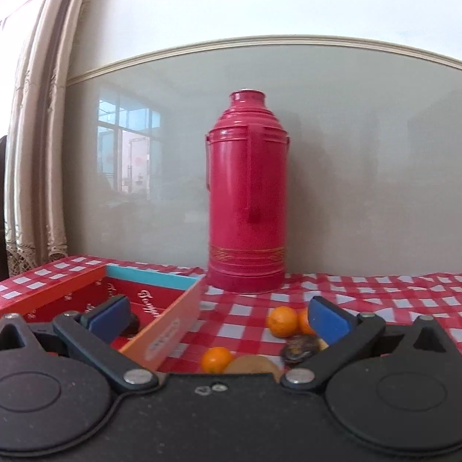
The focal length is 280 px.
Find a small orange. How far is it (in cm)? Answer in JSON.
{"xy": [283, 319], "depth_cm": 28.6}
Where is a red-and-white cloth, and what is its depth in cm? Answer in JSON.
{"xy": [240, 318], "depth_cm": 34.7}
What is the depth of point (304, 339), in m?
0.24
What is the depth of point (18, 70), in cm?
51.5
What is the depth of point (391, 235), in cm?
48.1
